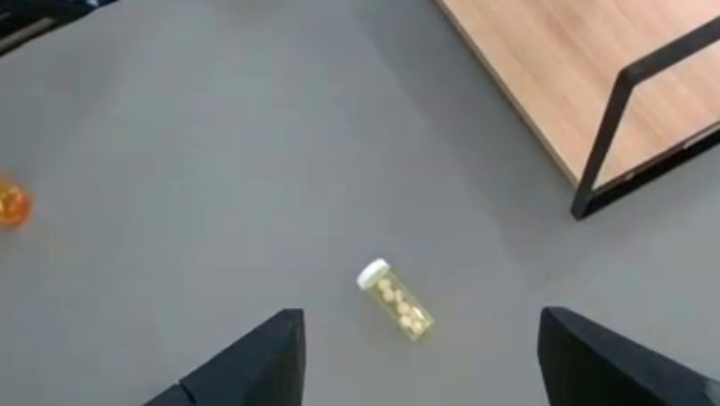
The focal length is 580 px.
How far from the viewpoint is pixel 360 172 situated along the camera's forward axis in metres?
0.48

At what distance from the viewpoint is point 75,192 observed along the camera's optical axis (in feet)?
1.76

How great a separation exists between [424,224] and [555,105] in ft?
0.43

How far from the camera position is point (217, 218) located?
495 millimetres

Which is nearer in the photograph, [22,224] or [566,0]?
[566,0]

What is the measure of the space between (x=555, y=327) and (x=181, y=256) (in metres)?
0.43

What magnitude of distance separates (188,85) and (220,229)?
156mm

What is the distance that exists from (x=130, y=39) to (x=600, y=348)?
608 mm

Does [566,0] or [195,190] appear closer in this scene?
[566,0]

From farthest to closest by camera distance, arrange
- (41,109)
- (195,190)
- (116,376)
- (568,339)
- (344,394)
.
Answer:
(41,109), (195,190), (116,376), (344,394), (568,339)

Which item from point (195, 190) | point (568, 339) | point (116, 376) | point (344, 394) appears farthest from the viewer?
point (195, 190)

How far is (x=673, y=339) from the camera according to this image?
38.3 cm

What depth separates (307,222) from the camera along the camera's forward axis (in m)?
0.48

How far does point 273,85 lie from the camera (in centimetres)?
53.9

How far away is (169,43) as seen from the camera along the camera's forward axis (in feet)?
1.92

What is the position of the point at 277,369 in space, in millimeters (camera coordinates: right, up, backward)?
(-12, -25, -84)

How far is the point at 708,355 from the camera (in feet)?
1.23

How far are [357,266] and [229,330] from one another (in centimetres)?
11.2

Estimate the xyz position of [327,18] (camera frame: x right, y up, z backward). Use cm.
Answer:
(-3.0, 17.3, -55.8)

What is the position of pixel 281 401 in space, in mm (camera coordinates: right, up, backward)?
(-12, -30, -87)

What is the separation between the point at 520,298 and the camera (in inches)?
16.37

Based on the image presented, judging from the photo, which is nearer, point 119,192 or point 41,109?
point 119,192

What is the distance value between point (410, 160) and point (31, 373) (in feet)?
1.17
